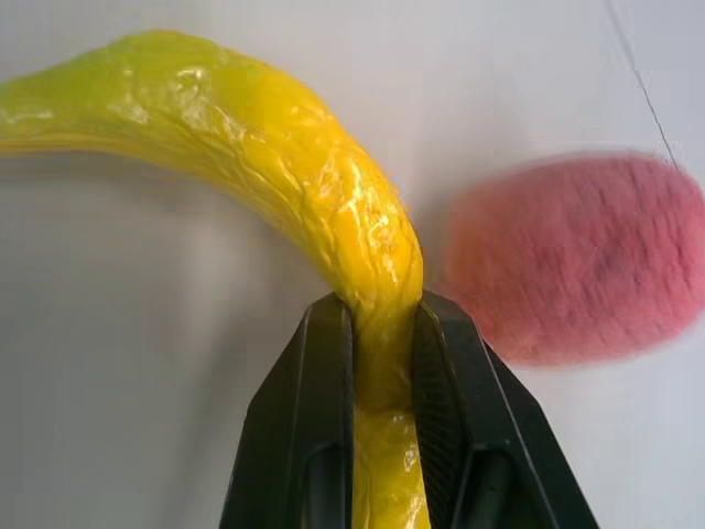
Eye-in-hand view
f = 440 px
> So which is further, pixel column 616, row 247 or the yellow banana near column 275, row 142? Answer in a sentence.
It's pixel column 616, row 247.
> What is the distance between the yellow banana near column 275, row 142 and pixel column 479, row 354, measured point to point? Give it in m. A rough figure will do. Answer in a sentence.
I get 0.05 m.
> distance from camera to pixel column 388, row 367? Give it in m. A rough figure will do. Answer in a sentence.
Pixel column 388, row 367 sits about 0.08 m away.
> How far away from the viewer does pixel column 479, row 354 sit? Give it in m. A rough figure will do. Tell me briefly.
0.07 m, roughly.
